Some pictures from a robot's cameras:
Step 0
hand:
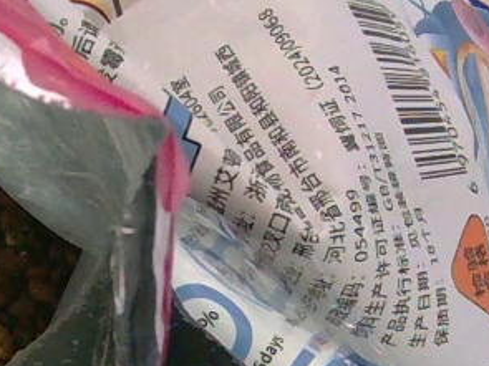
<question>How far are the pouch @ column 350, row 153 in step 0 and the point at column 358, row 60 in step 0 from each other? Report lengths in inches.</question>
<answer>0.7</answer>
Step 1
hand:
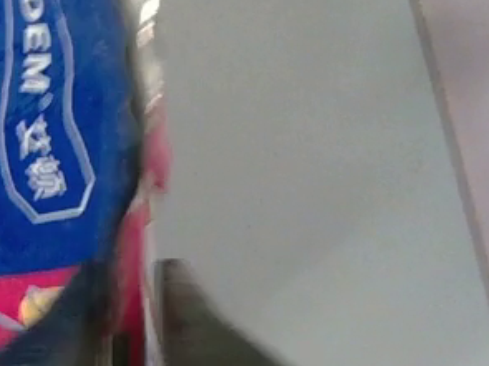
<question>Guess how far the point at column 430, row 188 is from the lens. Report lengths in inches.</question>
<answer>24.6</answer>
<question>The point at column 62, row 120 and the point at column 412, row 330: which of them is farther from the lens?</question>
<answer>point at column 412, row 330</answer>
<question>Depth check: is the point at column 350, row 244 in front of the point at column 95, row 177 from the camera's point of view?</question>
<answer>nope</answer>
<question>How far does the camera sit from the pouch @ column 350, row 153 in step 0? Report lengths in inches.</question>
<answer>5.3</answer>
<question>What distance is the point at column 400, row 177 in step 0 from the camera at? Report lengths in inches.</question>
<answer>5.5</answer>
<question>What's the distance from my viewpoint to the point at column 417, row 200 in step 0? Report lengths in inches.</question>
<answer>5.6</answer>
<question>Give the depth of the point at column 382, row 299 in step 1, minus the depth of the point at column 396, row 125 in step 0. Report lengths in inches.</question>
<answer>17.5</answer>
